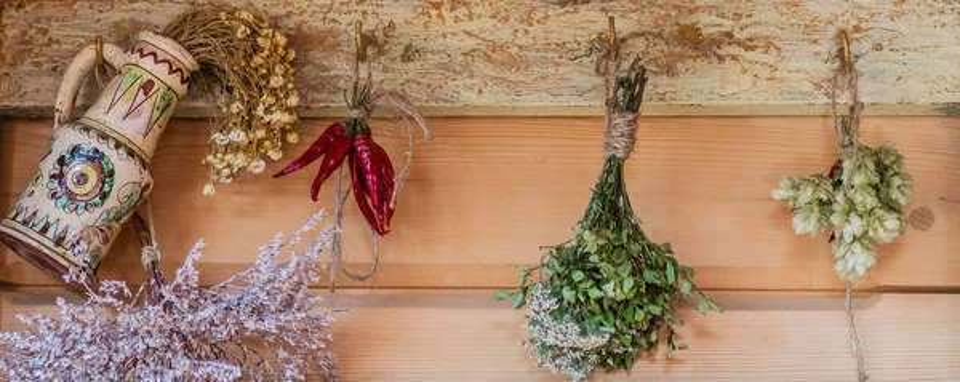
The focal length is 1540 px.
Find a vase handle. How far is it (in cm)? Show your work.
Location: (80, 77)
Edges: (53, 127), (111, 43)
Size in the image = sqrt((111 - 53)^2 + (127 - 43)^2) = 102 px
True size: about 9.0 cm
Distance from the camera = focal length * true size / size in the image = 1540 * 9.0 / 102 = 135.9 cm
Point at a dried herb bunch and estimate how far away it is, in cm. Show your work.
Location: (240, 87)
Edges: (224, 8), (260, 171)
Size in the image = sqrt((260 - 224)^2 + (171 - 8)^2) = 167 px
True size: about 15.0 cm
Distance from the camera = focal length * true size / size in the image = 1540 * 15.0 / 167 = 138.3 cm
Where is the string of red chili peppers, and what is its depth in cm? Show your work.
Location: (360, 163)
Edges: (335, 288), (370, 35)
Size in the image = sqrt((370 - 335)^2 + (288 - 35)^2) = 255 px
True size: about 22.8 cm
Distance from the camera = focal length * true size / size in the image = 1540 * 22.8 / 255 = 137.7 cm
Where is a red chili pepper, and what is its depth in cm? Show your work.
Location: (372, 179)
Edges: (362, 136), (384, 234)
Size in the image = sqrt((384 - 362)^2 + (234 - 136)^2) = 100 px
True size: about 8.9 cm
Distance from the camera = focal length * true size / size in the image = 1540 * 8.9 / 100 = 137.1 cm
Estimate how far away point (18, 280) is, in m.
1.44
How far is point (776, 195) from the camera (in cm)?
139.0
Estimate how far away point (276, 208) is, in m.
1.44
